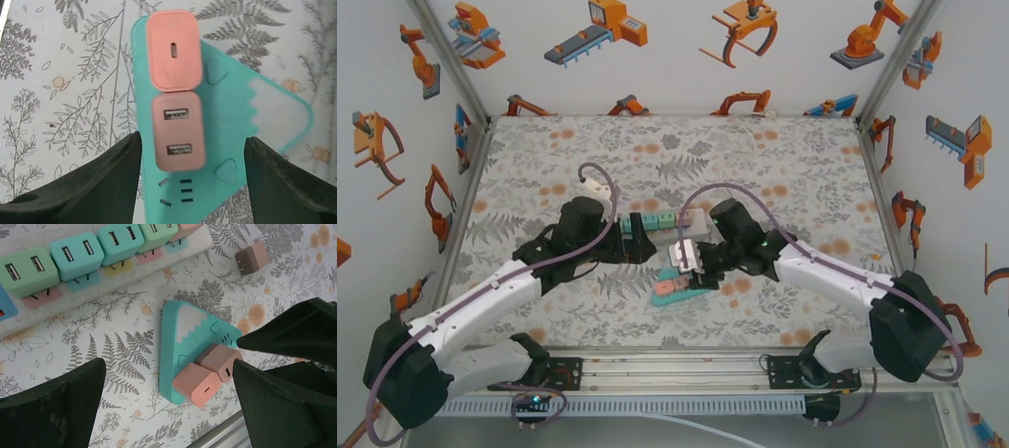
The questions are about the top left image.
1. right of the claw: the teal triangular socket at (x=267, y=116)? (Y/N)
Y.
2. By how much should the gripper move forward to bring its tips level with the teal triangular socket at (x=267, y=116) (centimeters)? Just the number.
4.4
